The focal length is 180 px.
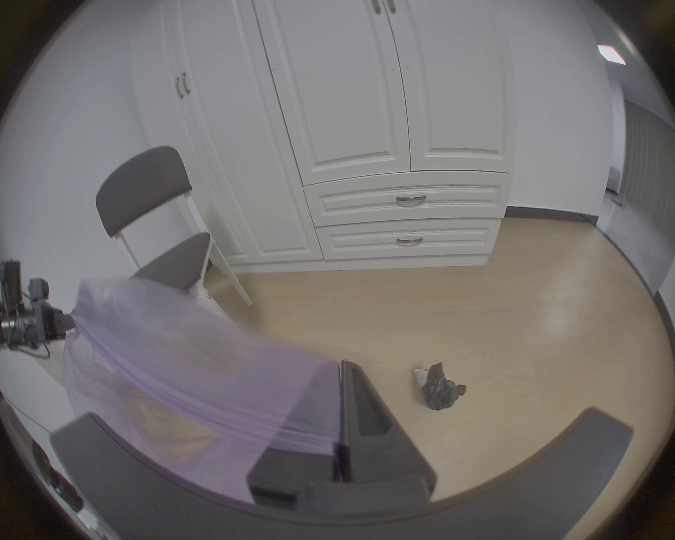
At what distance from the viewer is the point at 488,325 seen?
531mm

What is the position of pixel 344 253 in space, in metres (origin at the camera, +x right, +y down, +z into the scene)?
(0.034, -0.079, 0.847)

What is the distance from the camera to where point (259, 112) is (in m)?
0.49

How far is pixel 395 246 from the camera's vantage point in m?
0.78

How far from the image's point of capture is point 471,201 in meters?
0.56

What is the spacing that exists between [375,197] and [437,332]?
20.92 inches

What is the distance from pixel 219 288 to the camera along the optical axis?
103.1cm

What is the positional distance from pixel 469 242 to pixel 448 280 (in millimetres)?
191

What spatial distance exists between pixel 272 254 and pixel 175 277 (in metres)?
0.60

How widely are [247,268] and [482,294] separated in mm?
1239

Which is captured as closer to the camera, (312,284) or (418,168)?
(418,168)

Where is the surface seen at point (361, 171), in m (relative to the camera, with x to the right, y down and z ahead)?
(0.083, -0.346, 0.588)

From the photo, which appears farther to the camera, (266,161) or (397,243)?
(397,243)

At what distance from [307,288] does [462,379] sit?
2.389 feet

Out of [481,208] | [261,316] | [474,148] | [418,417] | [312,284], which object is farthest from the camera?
[312,284]

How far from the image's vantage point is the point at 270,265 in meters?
1.00

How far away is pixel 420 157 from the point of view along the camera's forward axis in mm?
519

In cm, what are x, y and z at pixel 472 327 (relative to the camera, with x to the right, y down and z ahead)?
(48.1, 20.4, 54.3)

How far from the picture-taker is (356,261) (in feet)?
2.88

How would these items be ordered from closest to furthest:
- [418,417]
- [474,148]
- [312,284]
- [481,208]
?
[418,417], [474,148], [481,208], [312,284]

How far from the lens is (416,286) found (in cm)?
75.2

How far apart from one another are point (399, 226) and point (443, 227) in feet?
0.60

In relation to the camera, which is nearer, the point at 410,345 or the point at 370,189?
the point at 410,345
